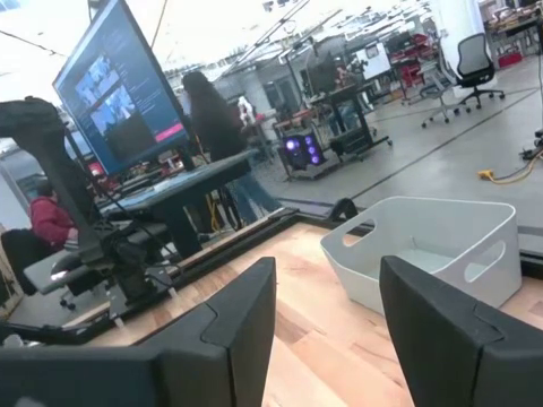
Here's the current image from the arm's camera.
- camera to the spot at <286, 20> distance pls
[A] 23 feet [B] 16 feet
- B
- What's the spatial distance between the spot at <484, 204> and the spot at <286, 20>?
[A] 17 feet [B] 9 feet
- A
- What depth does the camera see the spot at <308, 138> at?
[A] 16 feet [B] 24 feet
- A
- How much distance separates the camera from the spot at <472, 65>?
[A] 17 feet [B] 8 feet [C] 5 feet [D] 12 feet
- A
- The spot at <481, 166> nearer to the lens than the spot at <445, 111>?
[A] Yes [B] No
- A
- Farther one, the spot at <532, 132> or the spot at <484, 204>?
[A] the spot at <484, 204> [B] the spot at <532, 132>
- B
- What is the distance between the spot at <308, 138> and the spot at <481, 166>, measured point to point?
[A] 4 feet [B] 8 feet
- B
